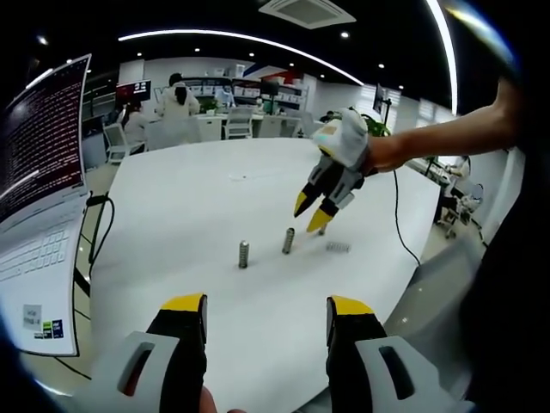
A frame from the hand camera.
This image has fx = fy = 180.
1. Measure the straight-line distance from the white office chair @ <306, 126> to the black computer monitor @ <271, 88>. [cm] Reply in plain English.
The real-world distance between the white office chair @ <306, 126> and the black computer monitor @ <271, 88> is approximately 284.2 cm.
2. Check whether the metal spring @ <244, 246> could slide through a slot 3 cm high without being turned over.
no
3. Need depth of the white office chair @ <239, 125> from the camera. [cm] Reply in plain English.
The z-distance from the camera to the white office chair @ <239, 125> is 287.3 cm.
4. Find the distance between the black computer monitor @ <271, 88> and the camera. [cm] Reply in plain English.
Measured from the camera, the black computer monitor @ <271, 88> is 364.3 cm away.
